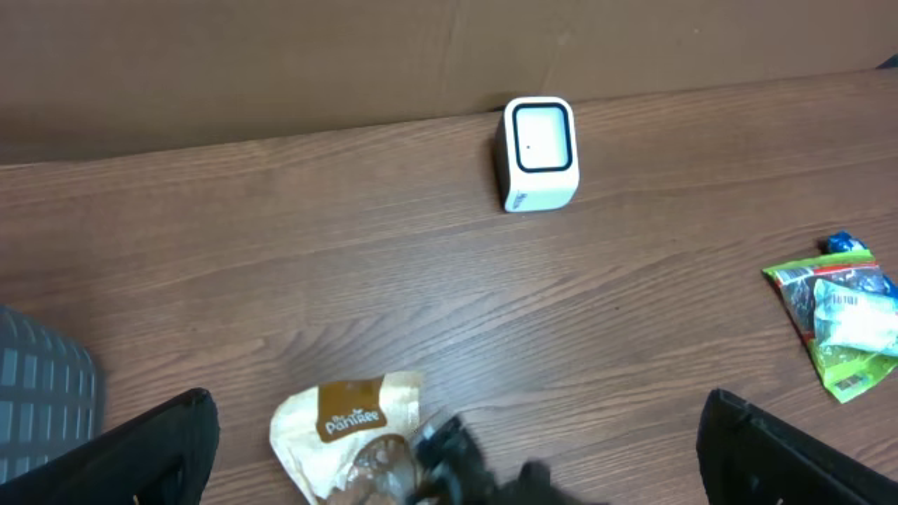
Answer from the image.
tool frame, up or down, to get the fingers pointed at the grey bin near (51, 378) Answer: down
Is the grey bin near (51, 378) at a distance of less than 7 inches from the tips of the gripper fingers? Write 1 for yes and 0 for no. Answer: 0
